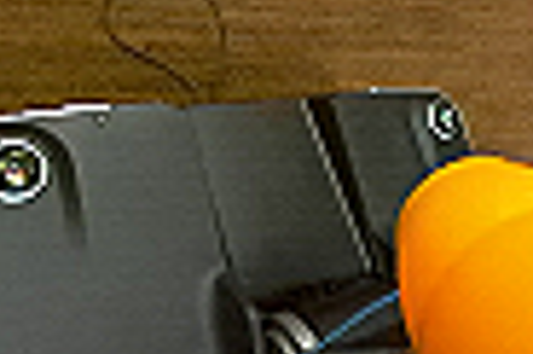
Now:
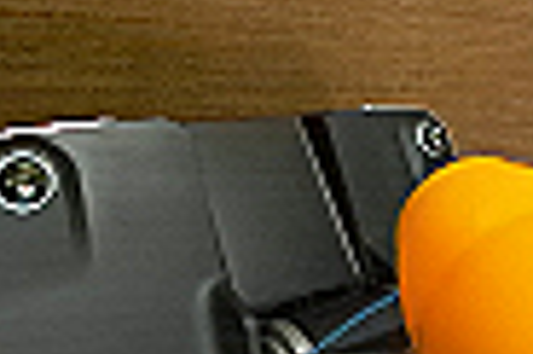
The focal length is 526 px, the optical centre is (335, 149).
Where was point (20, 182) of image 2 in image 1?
[10, 171]
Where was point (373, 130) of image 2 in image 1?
[382, 113]
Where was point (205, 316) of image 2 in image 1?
[208, 309]
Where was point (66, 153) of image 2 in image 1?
[60, 141]
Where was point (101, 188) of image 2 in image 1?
[96, 177]
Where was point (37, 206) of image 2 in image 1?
[30, 194]
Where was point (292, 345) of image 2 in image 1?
[297, 339]
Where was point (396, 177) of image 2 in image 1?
[406, 160]
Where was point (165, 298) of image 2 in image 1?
[165, 290]
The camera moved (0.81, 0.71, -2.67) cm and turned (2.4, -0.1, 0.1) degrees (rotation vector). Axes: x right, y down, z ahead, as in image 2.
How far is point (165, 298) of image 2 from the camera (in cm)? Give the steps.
Same point in image 1: (165, 290)
Lens distortion: small
With the camera's turn undone = (165, 290) rotated by (-2.4, 0.1, -0.1) degrees = (164, 314)
Shift in y = 314 - 298 = 16 px
Pixels from centre = 314 - 149 = 165 px
Depth = (focal length * move down - pixels from centre * move ahead) / shift = (526 * 0.71 - 165 * (-2.67)) / 16 = (373.46 - (-440.55)) / 16 = 814.01 / 16 = 50.9 cm
